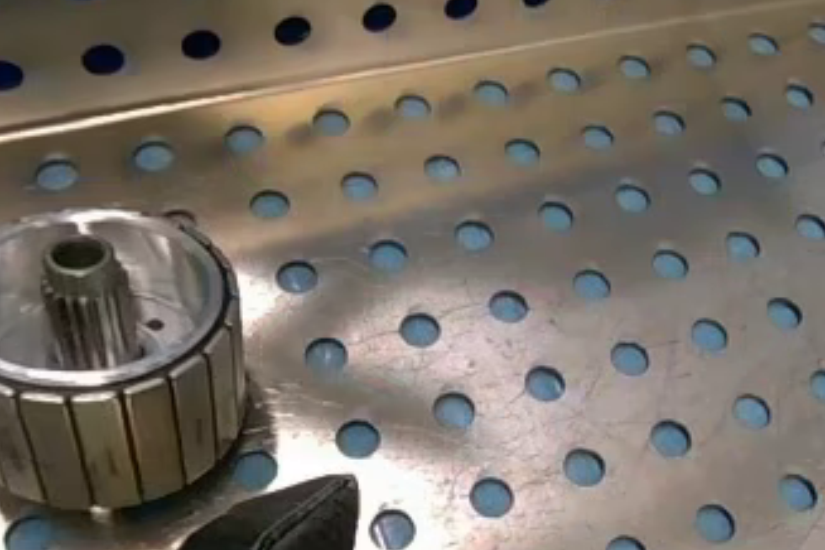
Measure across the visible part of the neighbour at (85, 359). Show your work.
Physical size: about 3.9 cm
Opposite edges: (71, 209), (99, 508)
Apparent size = sqrt((99 - 71)^2 + (508 - 209)^2) = 300 px
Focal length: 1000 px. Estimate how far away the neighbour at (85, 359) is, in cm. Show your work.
Depth = focal length * physical size / apparent size = 1000 * 3.9 / 300 = 13.0 cm
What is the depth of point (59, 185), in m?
0.16
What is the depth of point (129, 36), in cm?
15.5
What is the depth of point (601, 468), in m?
0.15
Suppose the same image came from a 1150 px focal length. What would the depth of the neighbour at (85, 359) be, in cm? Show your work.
Depth = focal length * physical size / apparent size = 1150 * 3.9 / 300 = 14.9 cm
